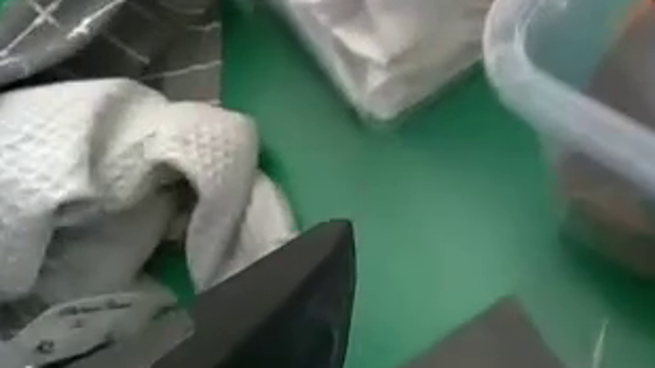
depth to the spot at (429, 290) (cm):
33.1
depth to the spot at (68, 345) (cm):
30.5
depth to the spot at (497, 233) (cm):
33.4
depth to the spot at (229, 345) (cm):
6.9
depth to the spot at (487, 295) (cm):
32.1
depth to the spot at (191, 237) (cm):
34.7
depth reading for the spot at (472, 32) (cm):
35.8
